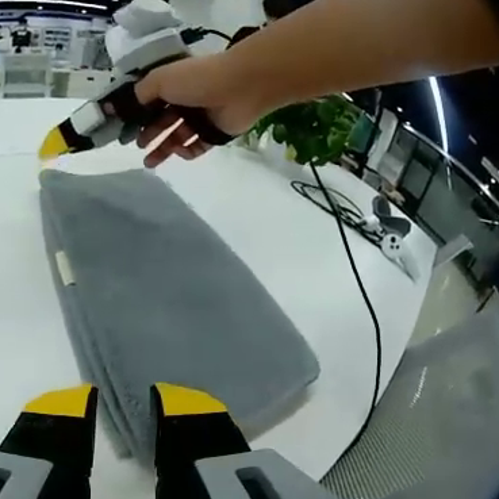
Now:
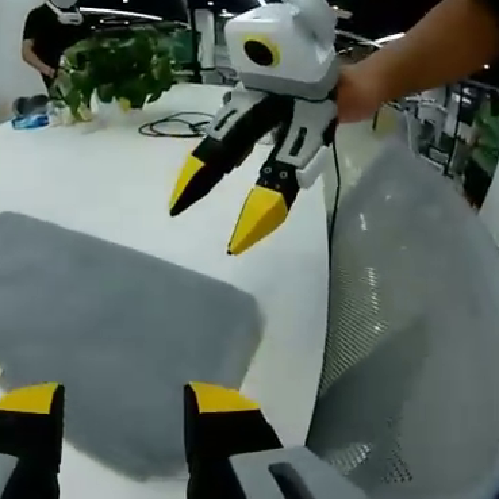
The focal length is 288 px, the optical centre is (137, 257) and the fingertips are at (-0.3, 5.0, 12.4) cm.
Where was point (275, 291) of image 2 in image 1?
[334, 375]
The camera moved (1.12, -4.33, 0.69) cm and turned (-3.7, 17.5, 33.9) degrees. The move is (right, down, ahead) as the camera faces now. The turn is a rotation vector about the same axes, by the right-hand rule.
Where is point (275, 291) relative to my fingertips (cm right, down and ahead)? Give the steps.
Same point in image 1: (334, 375)
Lens distortion: too large to triangulate
Depth ≈ 27.4 cm
Right of the camera ≈ 14.4 cm
Down from the camera ≈ 3.6 cm
Offset = (right, down, depth) - fingertips = (14.4, 3.6, 27.4) - (-0.3, 5.0, 12.4) = (14.7, -1.4, 15.0) cm
Would closing now pinch that exact spot? no
